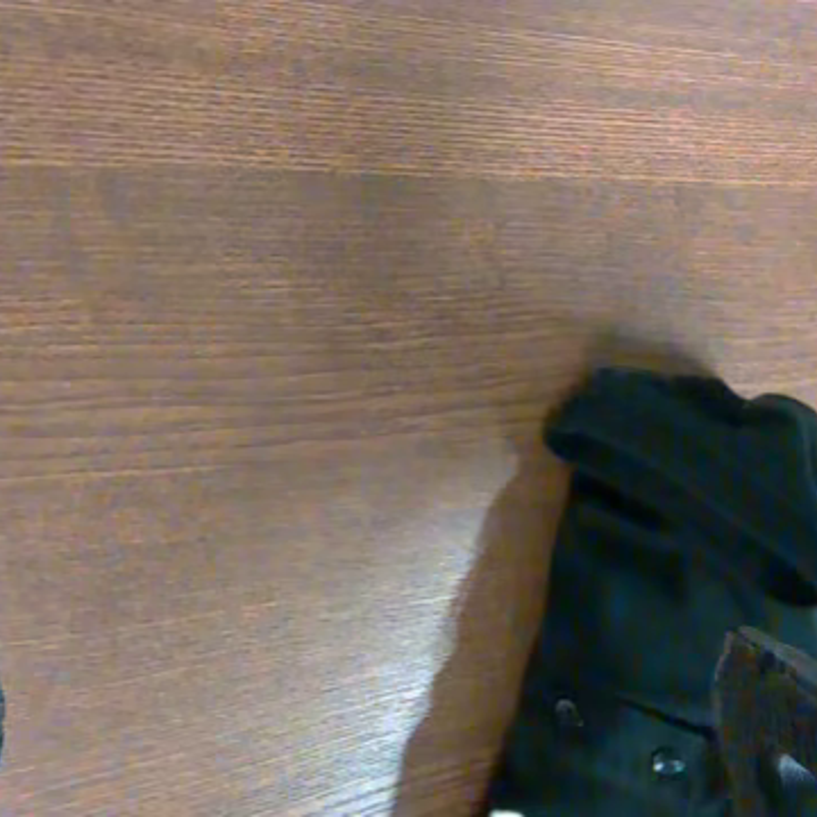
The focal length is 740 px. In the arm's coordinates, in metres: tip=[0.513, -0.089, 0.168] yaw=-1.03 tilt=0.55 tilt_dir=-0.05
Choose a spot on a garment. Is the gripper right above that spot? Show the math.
Garment: pixel (711, 532)
Where the gripper would land: (200, 499)
Offset right in the image ~ 0.179 m
Offset up in the image ~ -0.012 m
Image right, in the arm's axes = (cos(yaw), sin(yaw)) = (cos(-1.03), sin(-1.03)) = (0.515, -0.857)
Image up, in the arm's axes = (-sin(yaw), cos(yaw)) = (0.857, 0.515)
Move = offset right * image right + offset up * image up = 0.179 * (0.515, -0.857) + (-0.012) * (0.857, 0.515) = (0.082, -0.160) m
Goal = tip + move = (0.513, -0.089) + (0.082, -0.160) = (0.595, -0.249) m
Distance to move = sqrt(0.082**2 + (-0.160)**2) = 0.180 m
Lined up (within 0.02 m)? 0.180 >= 0.02, so no
